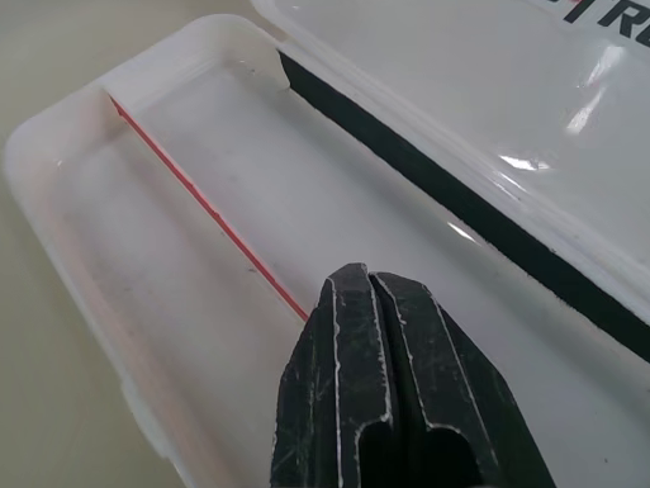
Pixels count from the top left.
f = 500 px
<question>Say the depth of the surface at <323, 214>.
(A) 0.385m (B) 0.224m (C) 0.076m (D) 0.131m</question>
<answer>D</answer>
<question>Given 0.06m, is the surface at <316, 270> nearer the camera than that?
(A) No (B) Yes</question>
<answer>A</answer>
<question>Work out how far the surface at <241, 76> is from the camera's viewpoint.
(A) 0.085m (B) 0.045m (C) 0.305m (D) 0.161m</question>
<answer>D</answer>
<question>What's the distance to the surface at <518, 268> from the camera position?
(A) 0.114m (B) 0.229m (C) 0.081m (D) 0.162m</question>
<answer>A</answer>
<question>Does the surface at <327, 341> sit beyond the 0.2m mark from the camera?
(A) Yes (B) No</question>
<answer>B</answer>
<question>Is the surface at <12, 165> nearer to the camera than the surface at <202, 306>, or the other way round?
(A) the surface at <202, 306> (B) the surface at <12, 165></question>
<answer>A</answer>
<question>How far is the surface at <12, 165> to the surface at <327, 341>?
(A) 0.133m (B) 0.620m (C) 0.287m (D) 1.341m</question>
<answer>A</answer>
